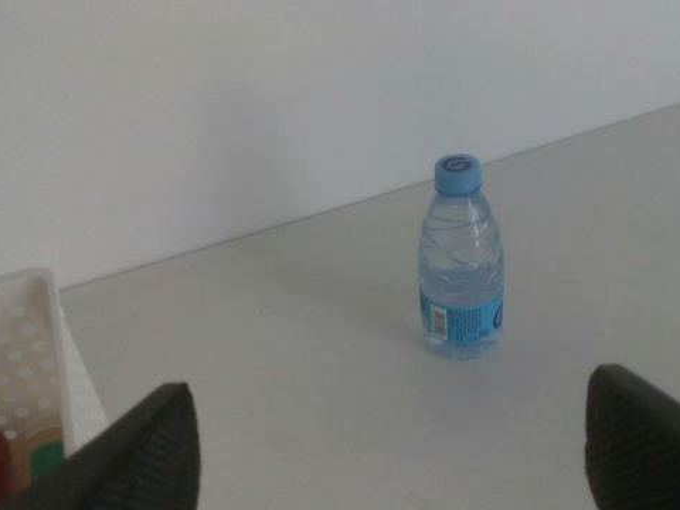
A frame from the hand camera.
Operator: Would a computed width ratio of the blue cap at (458, 167) over the bottle at (461, 252) below one be a mistake?
Robot: no
Operator: If both were moved onto an empty tray, which would take up more of its surface, the blue cap at (458, 167) or the bottle at (461, 252)?
Robot: the bottle
Operator: Sorting detections by x ascending, would the bottle at (461, 252) come after or before an object sitting exactly at the image centre?
Robot: after
